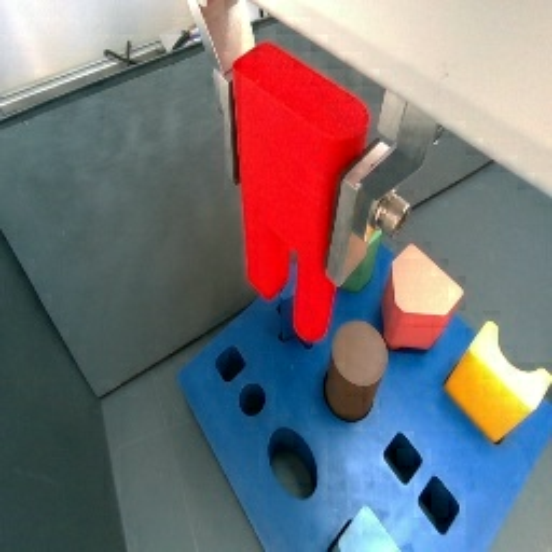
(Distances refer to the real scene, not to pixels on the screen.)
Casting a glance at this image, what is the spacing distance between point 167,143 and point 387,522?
12.41 inches

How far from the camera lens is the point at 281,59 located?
0.408 feet

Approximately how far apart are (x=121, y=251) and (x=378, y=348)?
0.25 meters

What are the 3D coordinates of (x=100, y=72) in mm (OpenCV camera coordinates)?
(-350, -320, 692)

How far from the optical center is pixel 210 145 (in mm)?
353

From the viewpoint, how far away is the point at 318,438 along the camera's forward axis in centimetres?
26.9

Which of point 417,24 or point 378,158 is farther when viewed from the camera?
point 378,158

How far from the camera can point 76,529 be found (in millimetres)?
246

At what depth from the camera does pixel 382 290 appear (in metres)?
0.33

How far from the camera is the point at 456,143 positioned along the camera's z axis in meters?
0.45

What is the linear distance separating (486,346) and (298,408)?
0.479ft

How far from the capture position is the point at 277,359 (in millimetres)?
304

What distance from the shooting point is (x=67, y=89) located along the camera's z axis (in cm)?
66.8

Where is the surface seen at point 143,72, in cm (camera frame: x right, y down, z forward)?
(-12.6, -15.4, 33.5)

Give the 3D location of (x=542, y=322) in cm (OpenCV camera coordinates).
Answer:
(29.8, 3.6, 36.5)

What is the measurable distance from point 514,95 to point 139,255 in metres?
0.33

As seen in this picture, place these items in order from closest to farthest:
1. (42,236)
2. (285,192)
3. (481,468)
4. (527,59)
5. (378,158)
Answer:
(527,59) → (378,158) → (285,192) → (481,468) → (42,236)

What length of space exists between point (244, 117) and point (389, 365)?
0.23 meters

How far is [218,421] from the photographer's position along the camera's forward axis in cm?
27.9

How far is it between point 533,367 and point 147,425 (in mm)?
392

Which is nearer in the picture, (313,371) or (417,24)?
(417,24)

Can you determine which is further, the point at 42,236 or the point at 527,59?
the point at 42,236

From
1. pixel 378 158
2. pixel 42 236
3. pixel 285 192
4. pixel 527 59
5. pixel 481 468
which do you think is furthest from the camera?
pixel 42 236
